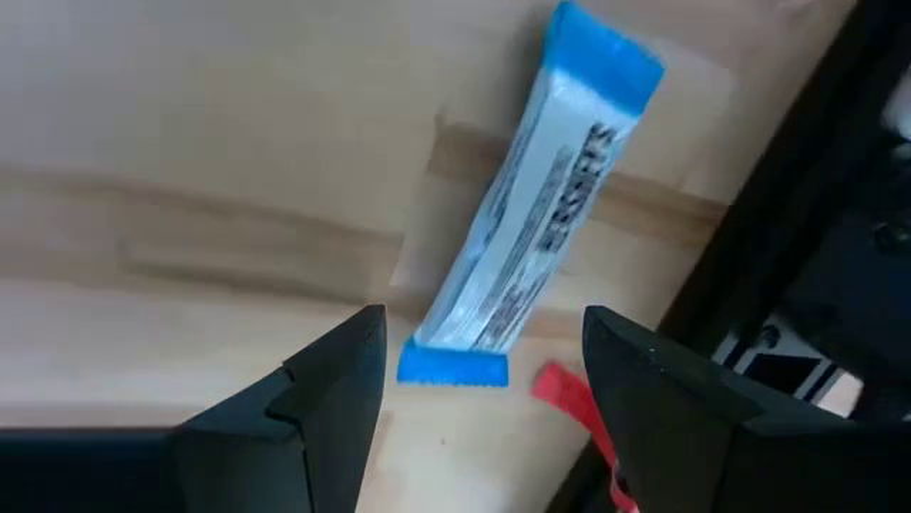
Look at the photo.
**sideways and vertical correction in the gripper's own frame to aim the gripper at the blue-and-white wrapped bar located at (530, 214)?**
0.7 centimeters right and 2.7 centimeters up.

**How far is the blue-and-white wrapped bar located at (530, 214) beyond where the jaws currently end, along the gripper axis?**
0.6 centimeters.

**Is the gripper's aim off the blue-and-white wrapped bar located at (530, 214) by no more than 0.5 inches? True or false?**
False.

